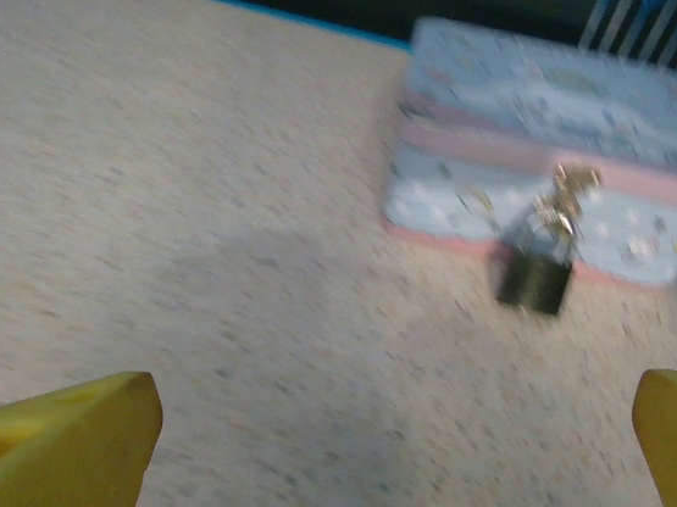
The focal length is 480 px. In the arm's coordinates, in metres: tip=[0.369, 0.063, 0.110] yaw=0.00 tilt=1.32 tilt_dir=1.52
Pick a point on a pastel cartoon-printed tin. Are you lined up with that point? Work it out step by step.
Pastel cartoon-printed tin: at (501, 105)
Where the gripper would land if it went straight down: below the picture
Error right in the picture ≈ 0.058 m
Error up in the picture ≈ 0.166 m
Picture right, in the arm's axes = (cos(yaw), sin(yaw)) = (cos(0.00), sin(0.00)) = (1.000, 0.000)
Picture up, in the arm's axes = (-sin(yaw), cos(yaw)) = (0.000, 1.000)
Move = error right · picture right + error up · picture up = 0.058 · (1.000, 0.000) + 0.166 · (0.000, 1.000) = (0.058, 0.166) m
Target = tip + move = (0.369, 0.063) + (0.058, 0.166) = (0.427, 0.229) m
Distance to move = √(0.058² + 0.166²) = 0.176 m
Lined up (within 0.02 m)? 0.176 ≥ 0.02, so no
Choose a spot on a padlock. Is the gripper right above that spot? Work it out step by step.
Padlock: at (534, 280)
Where the gripper would land if it went straight down: below the picture
Error right in the picture ≈ 0.083 m
Error up in the picture ≈ 0.106 m
Picture right, in the arm's axes = (cos(yaw), sin(yaw)) = (cos(0.00), sin(0.00)) = (1.000, 0.000)
Picture up, in the arm's axes = (-sin(yaw), cos(yaw)) = (0.000, 1.000)
Move = error right · picture right + error up · picture up = 0.083 · (1.000, 0.000) + 0.106 · (0.000, 1.000) = (0.083, 0.106) m
Target = tip + move = (0.369, 0.063) + (0.083, 0.106) = (0.452, 0.169) m
Distance to move = √(0.083² + 0.106²) = 0.135 m
Lined up (within 0.02 m)? 0.135 ≥ 0.02, so no
